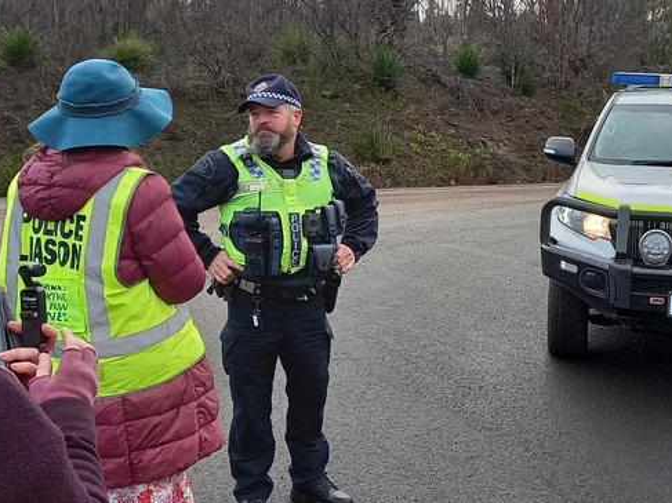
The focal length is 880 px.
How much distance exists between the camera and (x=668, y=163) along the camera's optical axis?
5.87m

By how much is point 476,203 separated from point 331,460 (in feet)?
32.4

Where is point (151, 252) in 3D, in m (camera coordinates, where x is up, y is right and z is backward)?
(0.00, -0.56, -2.68)

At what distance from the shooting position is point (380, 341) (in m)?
6.32

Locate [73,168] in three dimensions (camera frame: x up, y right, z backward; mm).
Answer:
(244, -773, -2630)

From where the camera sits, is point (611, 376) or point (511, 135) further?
point (511, 135)

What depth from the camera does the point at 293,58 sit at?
2030 cm

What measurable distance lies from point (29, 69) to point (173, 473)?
16387mm

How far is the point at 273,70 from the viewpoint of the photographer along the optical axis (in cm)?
2015

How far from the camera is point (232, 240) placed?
11.9 feet

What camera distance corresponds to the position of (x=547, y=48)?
22979mm

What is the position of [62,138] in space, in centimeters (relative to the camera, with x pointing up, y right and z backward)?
(34, -81, -265)

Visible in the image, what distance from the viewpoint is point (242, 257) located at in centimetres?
361

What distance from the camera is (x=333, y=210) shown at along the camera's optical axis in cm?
362

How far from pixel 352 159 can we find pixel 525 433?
41.3 feet

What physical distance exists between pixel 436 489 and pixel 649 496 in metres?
0.95

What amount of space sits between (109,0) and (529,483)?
18.1 m

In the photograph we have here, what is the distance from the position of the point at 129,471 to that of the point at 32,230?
789 millimetres

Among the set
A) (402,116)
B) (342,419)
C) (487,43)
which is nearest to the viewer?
(342,419)

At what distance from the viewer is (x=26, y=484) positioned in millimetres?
1263

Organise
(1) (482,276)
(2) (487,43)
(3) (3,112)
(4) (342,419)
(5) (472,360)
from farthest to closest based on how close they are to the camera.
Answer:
(2) (487,43)
(3) (3,112)
(1) (482,276)
(5) (472,360)
(4) (342,419)

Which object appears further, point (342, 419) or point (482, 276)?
point (482, 276)

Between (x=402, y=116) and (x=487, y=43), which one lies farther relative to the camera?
(x=487, y=43)
